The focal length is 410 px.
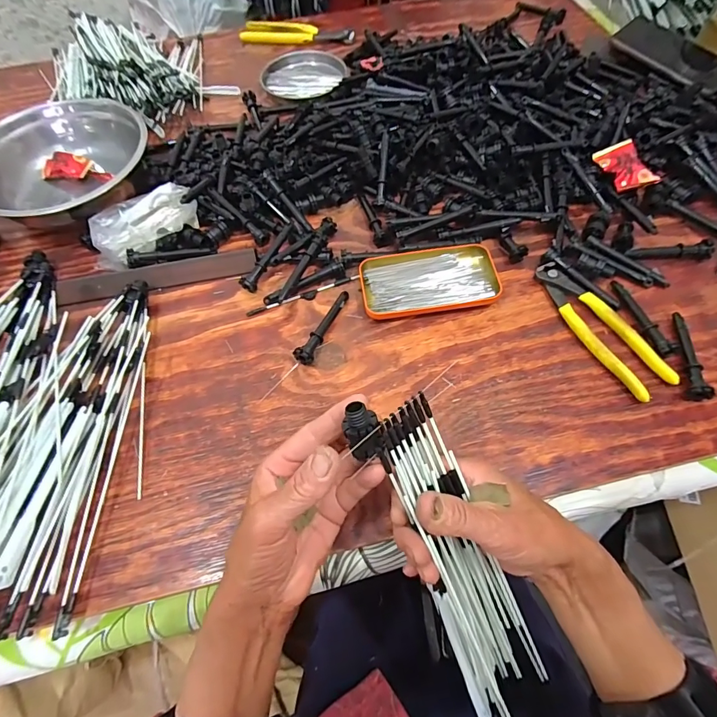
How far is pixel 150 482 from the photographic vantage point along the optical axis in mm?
372

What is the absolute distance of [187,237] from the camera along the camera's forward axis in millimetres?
497

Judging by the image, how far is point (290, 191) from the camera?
1.674ft

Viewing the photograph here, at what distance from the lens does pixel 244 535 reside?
252 mm

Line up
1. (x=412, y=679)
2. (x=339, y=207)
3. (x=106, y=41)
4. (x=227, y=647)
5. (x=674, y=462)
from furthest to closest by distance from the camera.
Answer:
(x=106, y=41) > (x=339, y=207) > (x=412, y=679) > (x=674, y=462) > (x=227, y=647)

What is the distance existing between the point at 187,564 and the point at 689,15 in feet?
3.660

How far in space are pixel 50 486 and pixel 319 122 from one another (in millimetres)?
537

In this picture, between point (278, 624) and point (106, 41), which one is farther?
point (106, 41)

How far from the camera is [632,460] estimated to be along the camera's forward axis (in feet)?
1.191

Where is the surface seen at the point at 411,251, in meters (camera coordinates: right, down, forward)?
(0.059, -0.121, 0.468)

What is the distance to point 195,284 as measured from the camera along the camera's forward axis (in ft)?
1.597

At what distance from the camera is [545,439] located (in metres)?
0.374

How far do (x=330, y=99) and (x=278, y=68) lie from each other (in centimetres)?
13.9

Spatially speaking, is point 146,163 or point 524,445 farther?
point 146,163

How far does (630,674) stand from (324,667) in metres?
0.319

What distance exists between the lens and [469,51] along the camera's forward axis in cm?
62.1

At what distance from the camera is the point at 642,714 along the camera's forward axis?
0.845 ft

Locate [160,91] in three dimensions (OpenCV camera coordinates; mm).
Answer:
(-308, -416, 647)

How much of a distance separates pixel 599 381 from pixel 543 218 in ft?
0.657

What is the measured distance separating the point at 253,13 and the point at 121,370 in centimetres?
124.7

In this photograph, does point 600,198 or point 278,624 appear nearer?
point 278,624

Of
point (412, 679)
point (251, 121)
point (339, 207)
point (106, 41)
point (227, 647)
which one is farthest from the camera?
point (106, 41)

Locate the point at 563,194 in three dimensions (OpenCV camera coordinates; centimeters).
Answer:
(24.4, -19.5, 49.3)
